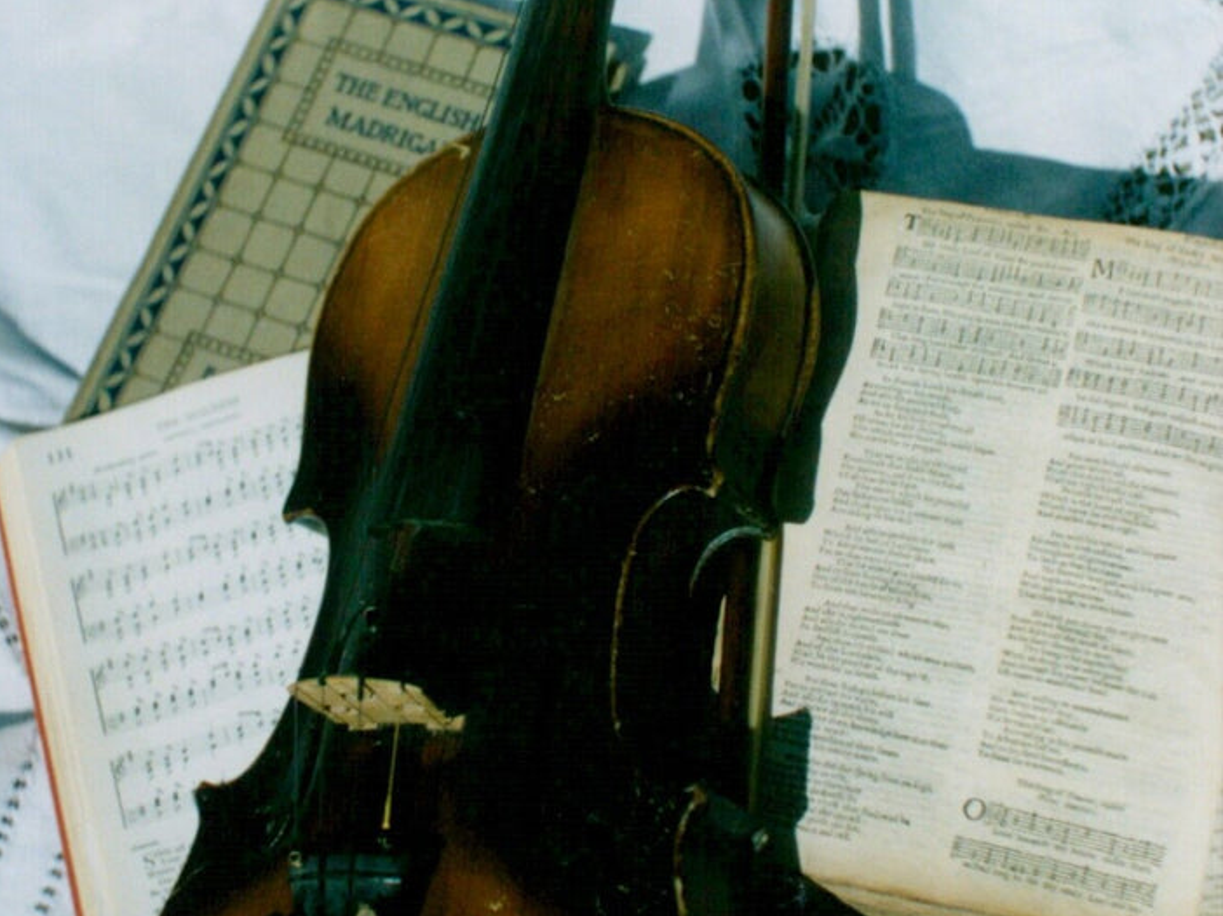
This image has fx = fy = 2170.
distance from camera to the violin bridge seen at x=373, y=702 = 622 millimetres
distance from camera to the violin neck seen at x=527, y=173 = 688 millimetres
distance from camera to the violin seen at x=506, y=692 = 632 millimetres
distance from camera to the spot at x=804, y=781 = 713 millimetres
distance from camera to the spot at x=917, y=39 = 830 millimetres
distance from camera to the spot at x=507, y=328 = 668 millimetres
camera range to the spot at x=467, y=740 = 629 millimetres
